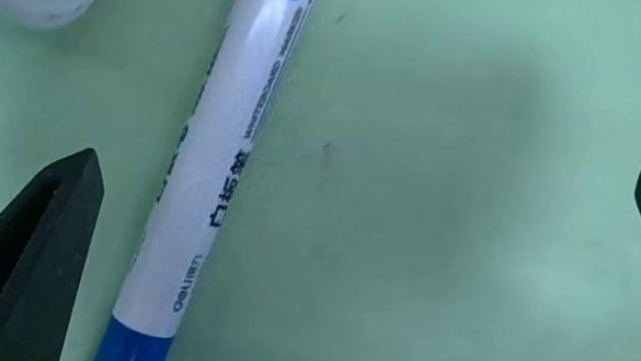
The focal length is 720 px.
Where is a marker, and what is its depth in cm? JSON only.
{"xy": [214, 159], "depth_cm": 16.3}
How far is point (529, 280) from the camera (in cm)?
18.0
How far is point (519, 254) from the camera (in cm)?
18.0
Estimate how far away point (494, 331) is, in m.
0.181
